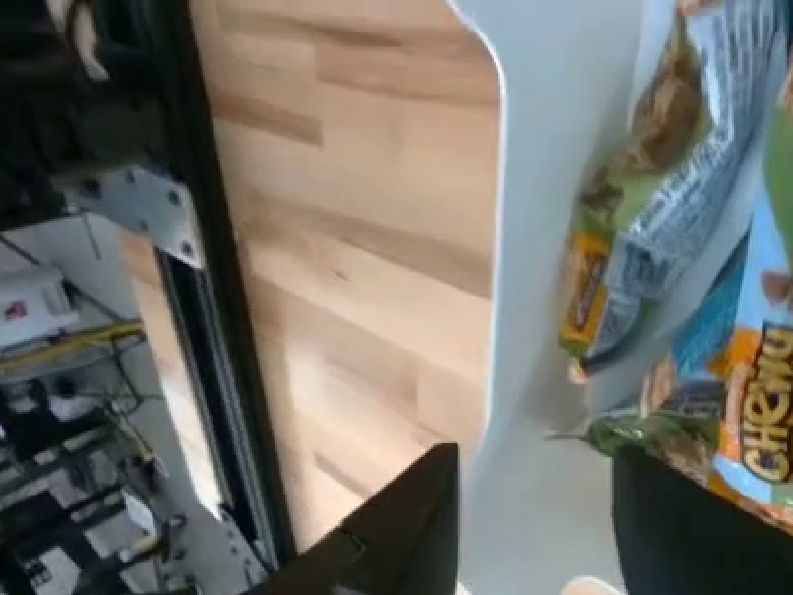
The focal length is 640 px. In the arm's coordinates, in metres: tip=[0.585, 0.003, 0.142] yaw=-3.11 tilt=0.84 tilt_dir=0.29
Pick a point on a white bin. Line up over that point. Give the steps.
White bin: at (575, 48)
Going straight down, the gripper lands at: (722, 347)
Gap right in the picture ≈ -0.052 m
Gap up in the picture ≈ 0.059 m
Picture right, in the arm's axes = (cos(yaw), sin(yaw)) = (cos(-3.11), sin(-3.11)) = (-1.000, -0.032)
Picture up, in the arm's axes = (-sin(yaw), cos(yaw)) = (0.032, -1.000)
Move = gap right × picture right + gap up × picture up = -0.052 × (-1.000, -0.032) + 0.059 × (0.032, -1.000) = (0.054, -0.057) m
Goal = tip + move = (0.585, 0.003) + (0.054, -0.057) = (0.639, -0.054) m
Length of the move = √(0.054² + (-0.057)²) = 0.079 m
Lined up to begin with (within 0.02 m)? 0.079 ≥ 0.02, so no
